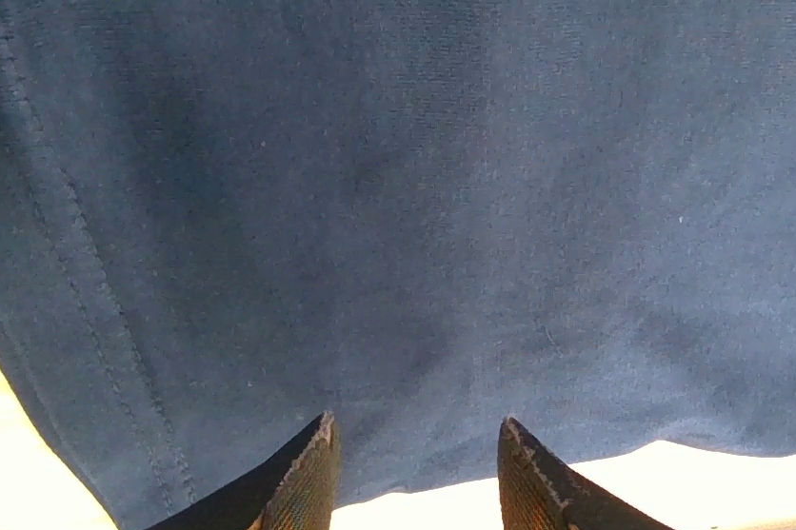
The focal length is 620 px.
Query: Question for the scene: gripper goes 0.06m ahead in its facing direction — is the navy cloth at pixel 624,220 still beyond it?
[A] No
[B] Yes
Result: A
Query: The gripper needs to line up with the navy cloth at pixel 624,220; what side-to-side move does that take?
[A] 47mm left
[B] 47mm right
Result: B
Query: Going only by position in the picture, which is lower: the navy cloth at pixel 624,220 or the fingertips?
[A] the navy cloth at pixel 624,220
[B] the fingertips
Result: B
